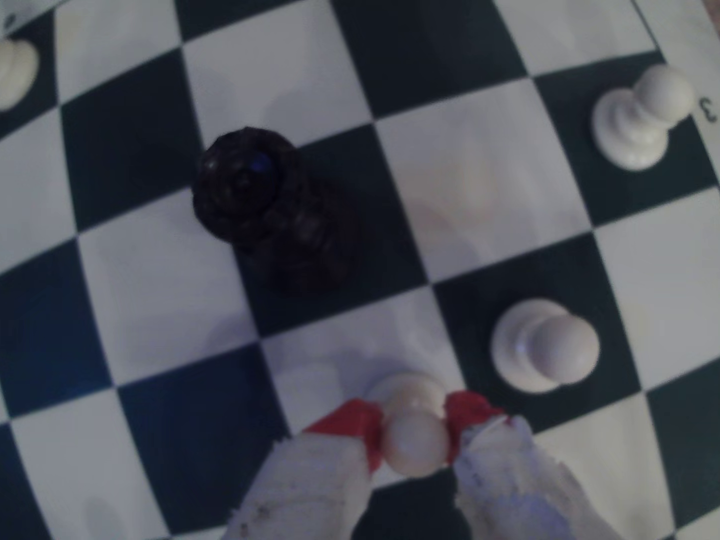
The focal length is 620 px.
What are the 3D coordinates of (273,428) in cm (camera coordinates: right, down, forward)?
(-1.8, 3.3, 12.4)

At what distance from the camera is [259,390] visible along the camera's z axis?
12.5 centimetres

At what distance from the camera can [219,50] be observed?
0.135 meters

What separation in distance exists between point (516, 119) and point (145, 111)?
0.281ft

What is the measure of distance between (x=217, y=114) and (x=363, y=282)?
2.01 inches

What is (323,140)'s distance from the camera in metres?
0.130

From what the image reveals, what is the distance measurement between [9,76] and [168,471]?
111 millimetres

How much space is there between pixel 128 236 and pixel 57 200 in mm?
24

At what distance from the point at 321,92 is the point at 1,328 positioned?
0.099m

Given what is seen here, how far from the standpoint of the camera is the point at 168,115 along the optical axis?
13.4cm

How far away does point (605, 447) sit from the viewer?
0.390 feet

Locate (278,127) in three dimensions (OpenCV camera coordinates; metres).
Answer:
(-0.018, -0.031, 0.132)

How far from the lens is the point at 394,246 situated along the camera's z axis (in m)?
0.127

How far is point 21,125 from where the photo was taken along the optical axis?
13.8 cm

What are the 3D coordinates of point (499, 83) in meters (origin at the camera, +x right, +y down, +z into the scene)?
(0.031, -0.042, 0.129)

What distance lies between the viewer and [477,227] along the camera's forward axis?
12.6 cm

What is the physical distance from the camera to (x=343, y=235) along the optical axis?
113mm

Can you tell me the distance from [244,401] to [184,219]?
1.63 inches
